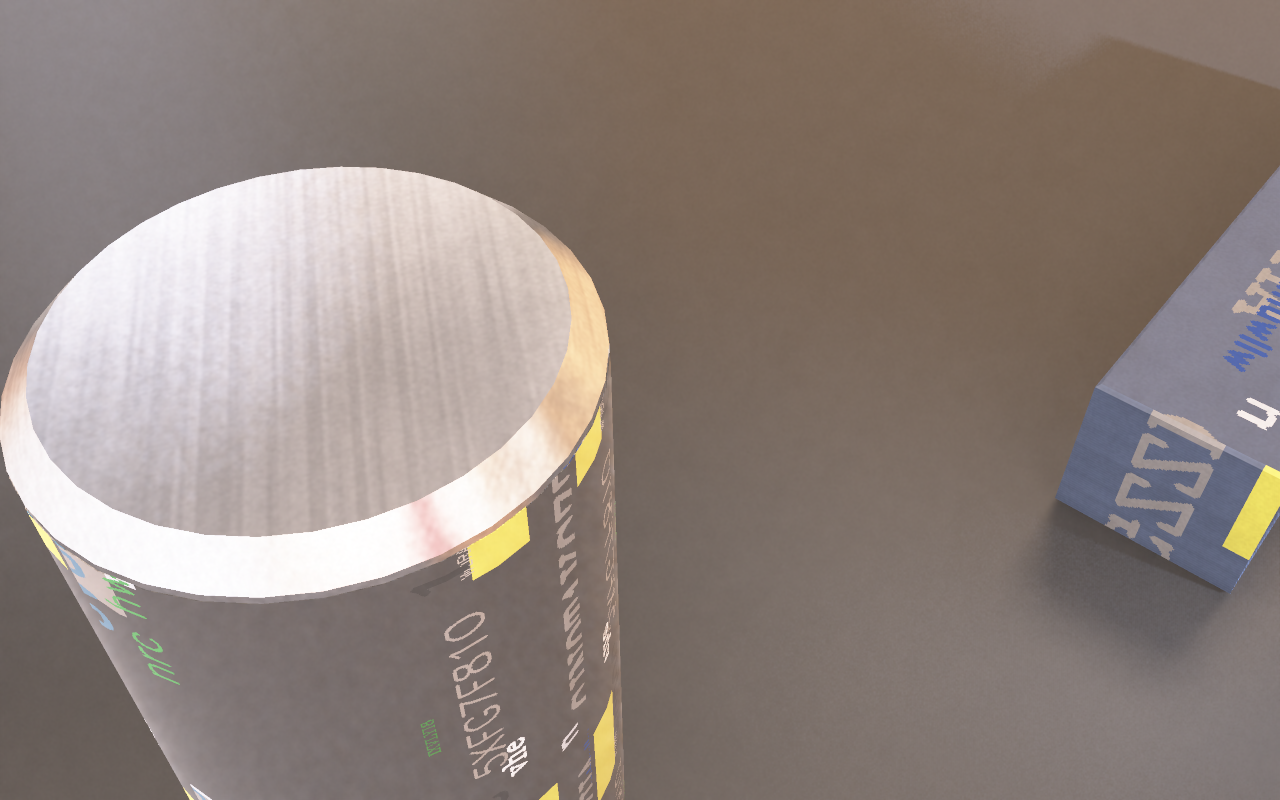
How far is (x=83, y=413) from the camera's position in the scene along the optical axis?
129mm

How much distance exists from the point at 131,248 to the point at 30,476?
1.29 inches

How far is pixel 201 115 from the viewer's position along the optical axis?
0.382 metres

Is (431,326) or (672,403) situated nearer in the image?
(431,326)

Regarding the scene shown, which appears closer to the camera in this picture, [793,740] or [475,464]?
[475,464]

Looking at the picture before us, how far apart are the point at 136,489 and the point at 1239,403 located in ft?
0.680

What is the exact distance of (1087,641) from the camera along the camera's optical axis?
0.252m

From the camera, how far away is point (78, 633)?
0.837 feet

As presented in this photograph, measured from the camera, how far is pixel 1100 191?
0.353 meters

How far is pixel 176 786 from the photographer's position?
0.232 metres

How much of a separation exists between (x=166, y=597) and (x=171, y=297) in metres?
0.038

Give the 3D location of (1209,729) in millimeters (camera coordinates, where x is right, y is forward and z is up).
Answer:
(107, 239, -62)

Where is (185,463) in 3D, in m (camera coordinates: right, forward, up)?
(-0.045, 0.125, -0.006)

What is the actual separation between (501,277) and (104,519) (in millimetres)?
49

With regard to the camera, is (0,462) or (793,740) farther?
(0,462)

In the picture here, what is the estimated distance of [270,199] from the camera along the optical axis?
0.154 meters

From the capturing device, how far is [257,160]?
0.366m
